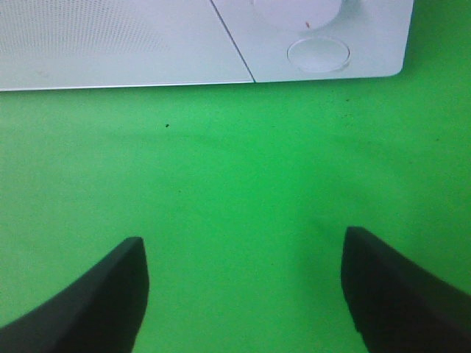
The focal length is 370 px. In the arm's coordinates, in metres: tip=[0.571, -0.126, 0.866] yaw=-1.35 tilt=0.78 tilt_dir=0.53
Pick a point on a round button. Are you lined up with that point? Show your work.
Round button: pixel (318, 55)
Spot straight below the gripper: (282, 280)
Error right in the image ≈ 0.032 m
Error up in the image ≈ 0.105 m
Image right, in the arm's axes = (cos(yaw), sin(yaw)) = (cos(-1.35), sin(-1.35)) = (0.219, -0.976)
Image up, in the arm's axes = (-sin(yaw), cos(yaw)) = (0.976, 0.219)
Move = error right × image right + error up × image up = 0.032 × (0.219, -0.976) + 0.105 × (0.976, 0.219) = (0.109, -0.008) m
Target = tip + move = (0.571, -0.126) + (0.109, -0.008) = (0.680, -0.134) m
Length of the move = √(0.109² + (-0.008)²) = 0.109 m
Lined up (within 0.02 m)? 0.109 ≥ 0.02, so no
